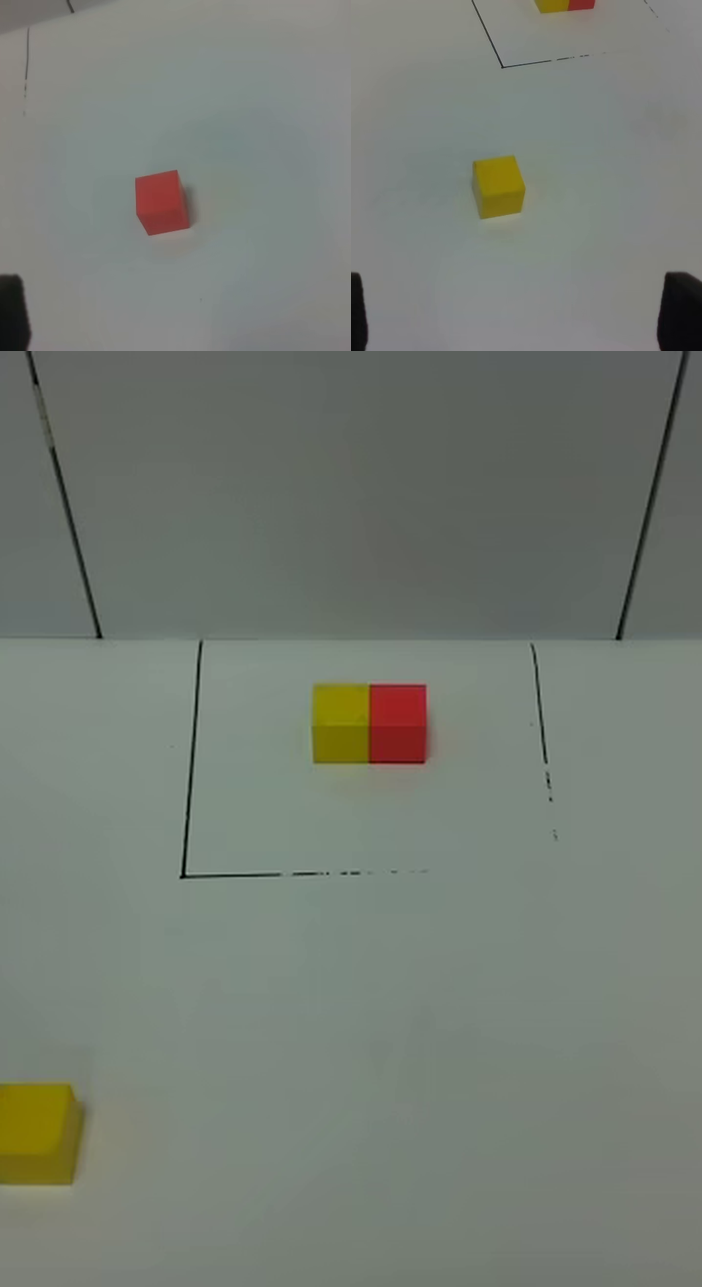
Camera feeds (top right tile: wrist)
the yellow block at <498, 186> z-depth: 289 millimetres
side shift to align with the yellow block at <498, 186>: left: 4 millimetres
